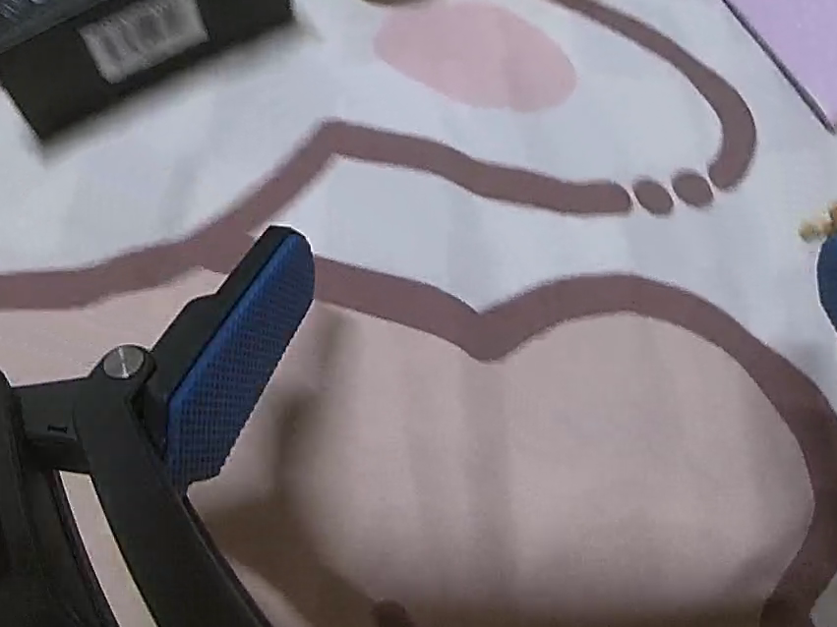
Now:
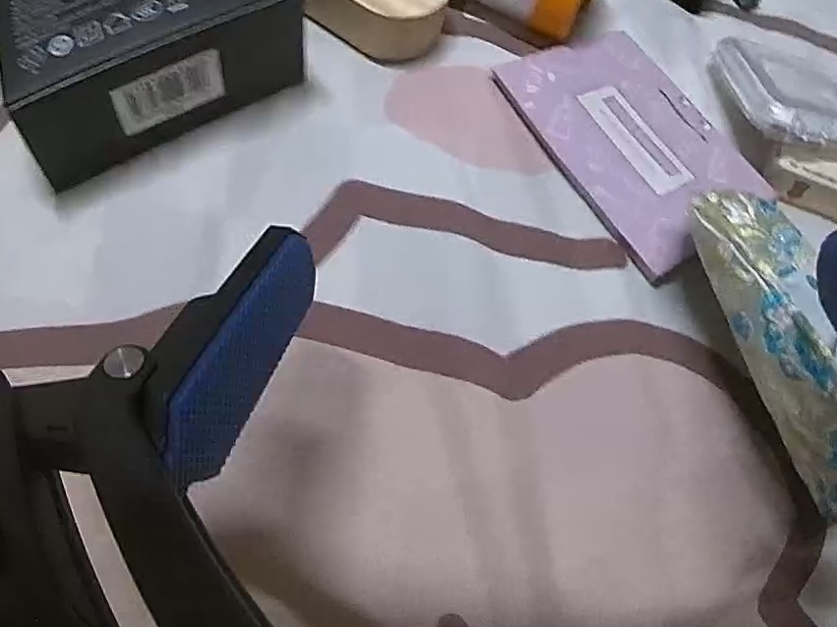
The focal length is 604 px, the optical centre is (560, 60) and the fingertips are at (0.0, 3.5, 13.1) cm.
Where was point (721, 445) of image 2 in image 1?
[728, 420]
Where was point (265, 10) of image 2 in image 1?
out of view
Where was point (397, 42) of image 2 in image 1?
out of view
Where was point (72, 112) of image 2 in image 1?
[52, 59]
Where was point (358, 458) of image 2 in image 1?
[339, 415]
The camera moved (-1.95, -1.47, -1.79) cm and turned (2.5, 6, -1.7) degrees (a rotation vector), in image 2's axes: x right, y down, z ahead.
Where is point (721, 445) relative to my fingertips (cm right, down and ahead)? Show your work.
In image 1: (728, 420)
Lens distortion: too large to triangulate
Depth by eye ≈ 13.5 cm
Right of the camera ≈ 4.4 cm
Down from the camera ≈ 10.4 cm
From the fingertips = (right, down, depth) - fingertips = (4.4, 10.4, 13.5) - (0.0, 3.5, 13.1) = (4.4, 6.9, 0.4) cm
Is that point where the fingertips would close? no
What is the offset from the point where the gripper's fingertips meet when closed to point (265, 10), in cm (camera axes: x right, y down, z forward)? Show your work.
In image 1: out of view, so can't triangulate
Depth by eye ≈ 16.2 cm
Right of the camera ≈ -8.7 cm
Down from the camera ≈ -1.5 cm
From the fingertips = (right, down, depth) - fingertips = (-8.7, -1.5, 16.2) - (0.0, 3.5, 13.1) = (-8.7, -5.0, 3.1) cm
Is that point where the fingertips would close? no
